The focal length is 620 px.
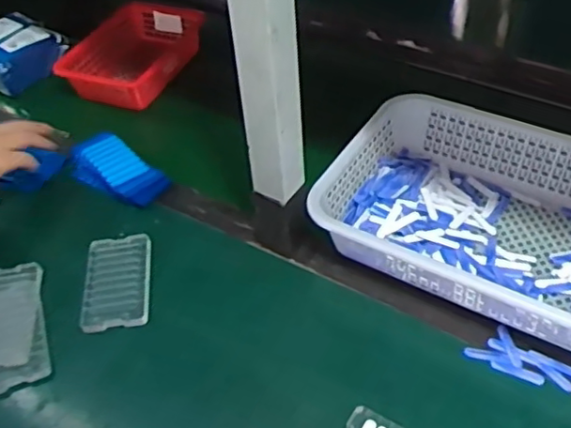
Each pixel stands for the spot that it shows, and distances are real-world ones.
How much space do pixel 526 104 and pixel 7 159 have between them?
0.811 m

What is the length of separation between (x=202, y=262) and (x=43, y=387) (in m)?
0.211

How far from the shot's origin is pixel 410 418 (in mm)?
597

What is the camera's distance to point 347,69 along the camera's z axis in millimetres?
973

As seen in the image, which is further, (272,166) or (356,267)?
(356,267)

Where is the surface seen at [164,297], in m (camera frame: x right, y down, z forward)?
(-0.134, 0.093, 0.696)

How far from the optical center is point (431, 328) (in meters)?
0.638

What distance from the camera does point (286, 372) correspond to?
645 mm

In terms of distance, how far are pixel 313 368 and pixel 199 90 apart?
569 millimetres

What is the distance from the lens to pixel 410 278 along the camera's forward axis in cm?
65.8

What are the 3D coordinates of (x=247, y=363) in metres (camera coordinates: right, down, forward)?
(-0.040, 0.158, 0.652)

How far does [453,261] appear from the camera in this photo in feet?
2.235

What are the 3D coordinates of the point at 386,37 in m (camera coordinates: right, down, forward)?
(0.171, -0.300, 1.039)

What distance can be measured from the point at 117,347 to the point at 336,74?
531 millimetres

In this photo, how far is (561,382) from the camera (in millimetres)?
584

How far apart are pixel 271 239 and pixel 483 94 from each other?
55.6 centimetres

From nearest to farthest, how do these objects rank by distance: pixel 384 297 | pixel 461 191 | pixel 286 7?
1. pixel 286 7
2. pixel 384 297
3. pixel 461 191

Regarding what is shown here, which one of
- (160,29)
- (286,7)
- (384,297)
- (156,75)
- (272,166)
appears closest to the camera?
(286,7)

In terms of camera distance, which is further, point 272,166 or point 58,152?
point 58,152

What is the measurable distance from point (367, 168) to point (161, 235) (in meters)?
0.264

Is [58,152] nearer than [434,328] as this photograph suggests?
No

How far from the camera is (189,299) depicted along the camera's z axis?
69.5 centimetres

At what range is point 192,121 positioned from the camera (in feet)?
3.464
